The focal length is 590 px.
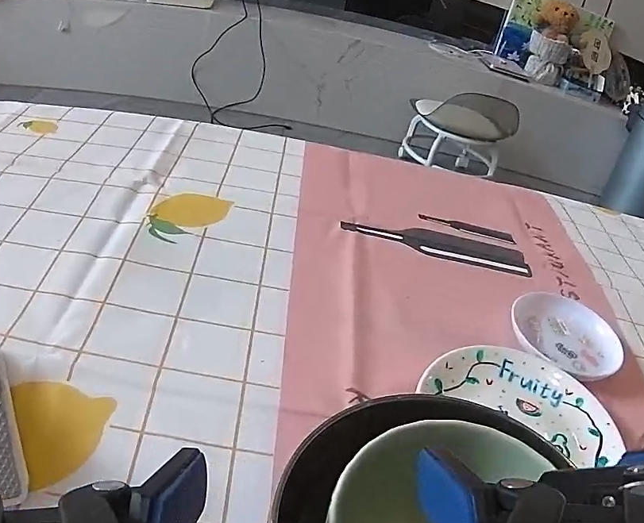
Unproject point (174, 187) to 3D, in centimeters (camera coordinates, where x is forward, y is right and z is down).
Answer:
(50.6, -12.8, -6.6)

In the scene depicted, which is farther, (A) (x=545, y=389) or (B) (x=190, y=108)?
(B) (x=190, y=108)

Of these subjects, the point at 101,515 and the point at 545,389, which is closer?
the point at 101,515

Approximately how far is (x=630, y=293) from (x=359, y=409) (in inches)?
17.63

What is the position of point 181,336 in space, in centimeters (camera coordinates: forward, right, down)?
(36.0, -8.7, 4.6)

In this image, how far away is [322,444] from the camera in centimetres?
19.2

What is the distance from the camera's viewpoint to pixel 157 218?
18.18 inches

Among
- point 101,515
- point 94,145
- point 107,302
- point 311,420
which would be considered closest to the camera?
point 101,515

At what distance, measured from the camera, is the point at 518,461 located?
20.4cm

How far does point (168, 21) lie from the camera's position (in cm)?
164.1

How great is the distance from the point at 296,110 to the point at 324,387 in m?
1.56

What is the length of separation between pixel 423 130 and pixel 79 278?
1.44 m

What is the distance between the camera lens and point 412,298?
17.56 inches

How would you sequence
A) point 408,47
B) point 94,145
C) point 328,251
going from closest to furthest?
point 328,251 → point 94,145 → point 408,47

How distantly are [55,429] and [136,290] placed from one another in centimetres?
12.8

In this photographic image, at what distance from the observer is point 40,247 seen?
1.323ft

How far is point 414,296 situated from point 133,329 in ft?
0.69

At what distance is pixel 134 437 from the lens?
28.9cm

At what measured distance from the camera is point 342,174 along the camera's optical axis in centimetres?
60.0

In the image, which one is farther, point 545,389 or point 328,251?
point 328,251

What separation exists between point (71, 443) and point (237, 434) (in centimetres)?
9.0

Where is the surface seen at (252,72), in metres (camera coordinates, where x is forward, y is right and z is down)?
(1.737, -0.209, -0.578)

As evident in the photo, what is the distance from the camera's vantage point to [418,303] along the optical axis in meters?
0.44
